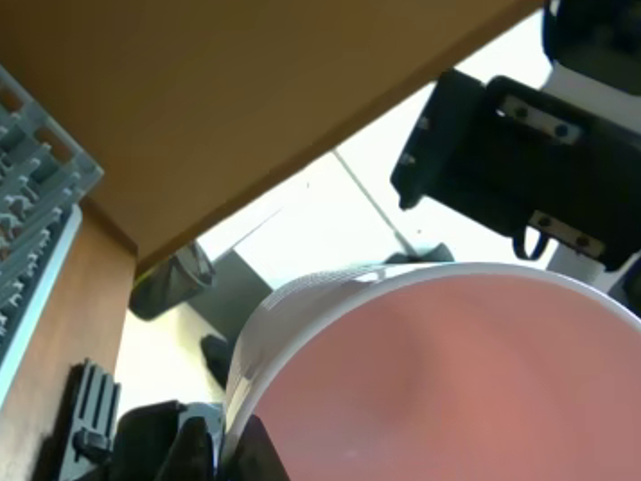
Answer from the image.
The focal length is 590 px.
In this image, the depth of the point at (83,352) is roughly 70 centimeters.
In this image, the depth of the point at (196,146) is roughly 90 centimeters.
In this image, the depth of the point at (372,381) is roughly 14 centimeters.
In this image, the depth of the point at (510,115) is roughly 30 centimeters.
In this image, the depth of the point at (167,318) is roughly 278 centimeters.
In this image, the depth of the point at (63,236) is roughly 74 centimeters.
